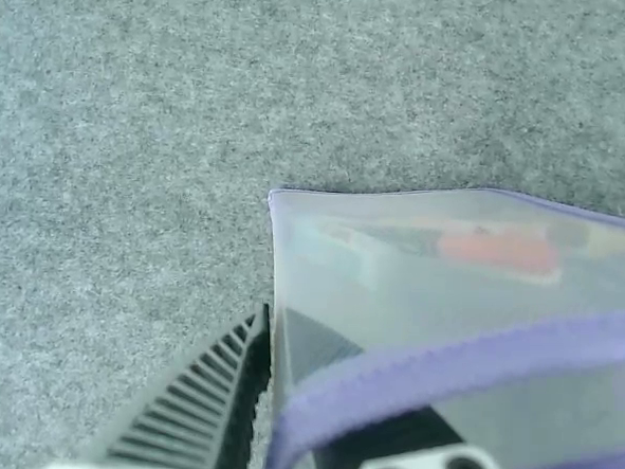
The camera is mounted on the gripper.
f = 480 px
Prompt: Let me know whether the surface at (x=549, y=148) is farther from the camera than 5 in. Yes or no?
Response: Yes.

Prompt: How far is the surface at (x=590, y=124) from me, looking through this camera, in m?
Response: 0.286 m.

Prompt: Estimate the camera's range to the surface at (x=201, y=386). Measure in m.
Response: 0.098 m.

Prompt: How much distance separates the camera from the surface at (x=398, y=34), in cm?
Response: That's 30.1 cm.

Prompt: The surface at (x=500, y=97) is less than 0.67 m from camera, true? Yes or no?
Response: Yes.

